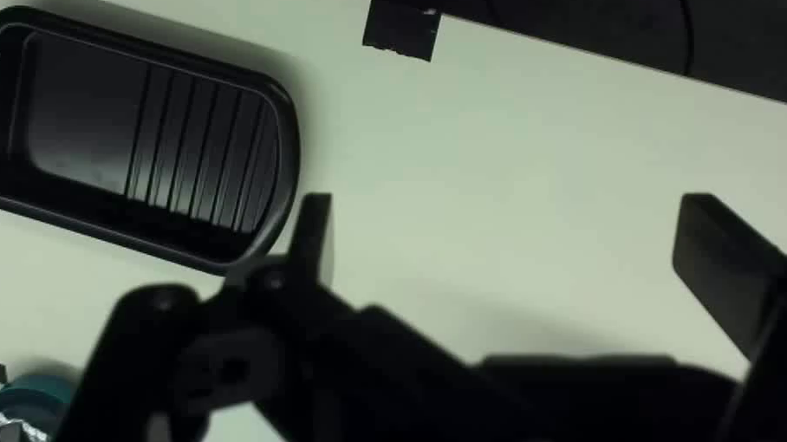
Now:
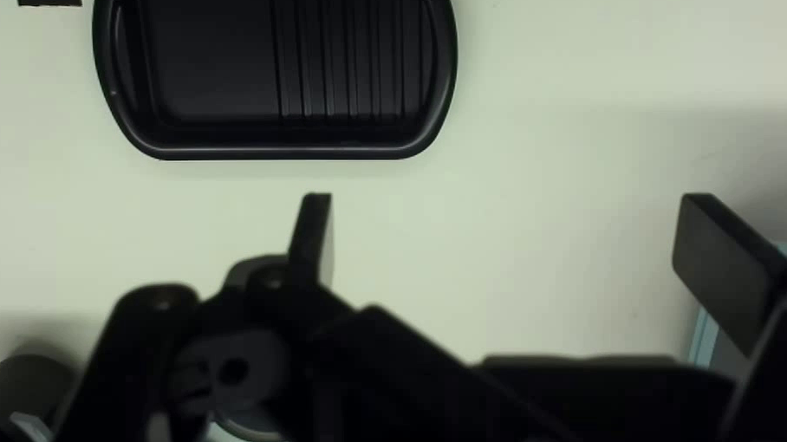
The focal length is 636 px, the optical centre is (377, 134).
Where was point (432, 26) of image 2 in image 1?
[278, 162]
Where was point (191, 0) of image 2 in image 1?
[72, 67]
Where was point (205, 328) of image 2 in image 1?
on the gripper
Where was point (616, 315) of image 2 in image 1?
out of view
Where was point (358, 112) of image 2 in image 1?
[197, 217]
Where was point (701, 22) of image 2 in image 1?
[531, 231]
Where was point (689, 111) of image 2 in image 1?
[504, 311]
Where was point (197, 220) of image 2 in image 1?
[18, 272]
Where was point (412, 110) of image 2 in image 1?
[247, 231]
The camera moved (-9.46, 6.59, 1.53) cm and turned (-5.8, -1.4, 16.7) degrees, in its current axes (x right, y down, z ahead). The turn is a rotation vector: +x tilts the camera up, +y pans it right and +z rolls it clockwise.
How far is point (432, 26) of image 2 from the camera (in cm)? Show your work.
Same point in image 1: (278, 162)
Lens distortion: small
Without the rotation = (278, 162) rotated by (5.8, 1.4, -16.7) degrees = (297, 123)
Parallax in x = 297 - 432 = -135 px
Pixels from centre = 297 - 377 = -80 px
Depth = (focal length * move right - pixels from centre * move ahead) / parallax = (636 * (-9.46) - (-80) * 1.53) / (-135) = (-6016.56 - (-122.4)) / (-135) = -5894.16 / (-135) = 43.7 cm
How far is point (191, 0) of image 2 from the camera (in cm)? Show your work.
Same point in image 1: (72, 67)
Lens distortion: small
Without the rotation = (72, 67) rotated by (5.8, 1.4, -16.7) degrees = (73, 92)
Parallax in x = 73 - 191 = -118 px
Pixels from centre = 73 - 377 = -304 px
Depth = (focal length * move right - pixels from centre * move ahead) / parallax = (636 * (-9.46) - (-304) * 1.53) / (-118) = (-6016.56 - (-465.12)) / (-118) = -5551.44 / (-118) = 47.0 cm
